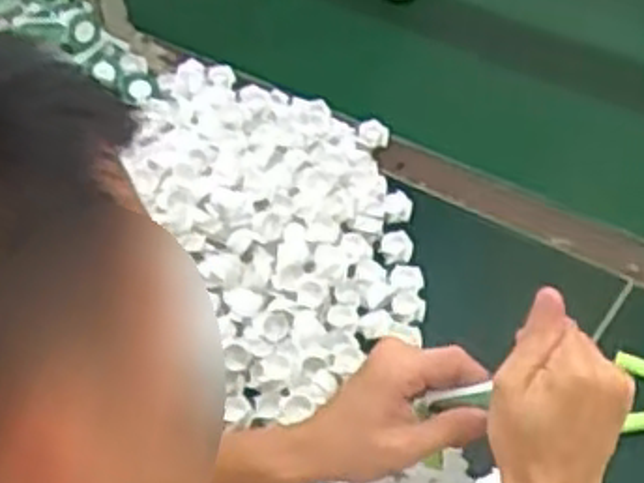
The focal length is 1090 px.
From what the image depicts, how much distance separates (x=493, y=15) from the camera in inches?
50.83

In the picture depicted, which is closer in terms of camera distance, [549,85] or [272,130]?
[272,130]

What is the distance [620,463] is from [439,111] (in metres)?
0.478

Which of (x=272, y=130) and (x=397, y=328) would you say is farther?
(x=272, y=130)

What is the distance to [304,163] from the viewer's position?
1.064 meters

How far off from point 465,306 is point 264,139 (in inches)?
10.54

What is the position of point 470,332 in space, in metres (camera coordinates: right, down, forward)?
(0.133, 0.081, 0.970)

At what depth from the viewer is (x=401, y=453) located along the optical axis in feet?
2.113

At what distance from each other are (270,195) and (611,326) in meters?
0.334

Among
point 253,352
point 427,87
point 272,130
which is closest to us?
point 253,352

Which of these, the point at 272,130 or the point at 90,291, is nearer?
the point at 90,291

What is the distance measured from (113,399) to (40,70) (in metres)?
0.125

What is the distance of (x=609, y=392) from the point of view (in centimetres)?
60.2

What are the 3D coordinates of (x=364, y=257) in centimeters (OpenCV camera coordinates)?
(4.0, 1.5, 101.4)

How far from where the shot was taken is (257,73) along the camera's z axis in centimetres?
123.8

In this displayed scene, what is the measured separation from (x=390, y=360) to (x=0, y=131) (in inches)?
12.30

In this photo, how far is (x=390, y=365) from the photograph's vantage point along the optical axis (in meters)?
0.643

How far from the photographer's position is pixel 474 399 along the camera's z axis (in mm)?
661

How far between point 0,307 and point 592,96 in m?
0.948

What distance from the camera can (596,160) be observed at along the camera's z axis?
1179mm

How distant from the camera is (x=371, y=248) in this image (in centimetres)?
102.1

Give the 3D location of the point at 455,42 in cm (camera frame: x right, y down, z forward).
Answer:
(15.7, -23.2, 127.8)

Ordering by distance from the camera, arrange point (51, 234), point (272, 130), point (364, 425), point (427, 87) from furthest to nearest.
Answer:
point (427, 87), point (272, 130), point (364, 425), point (51, 234)
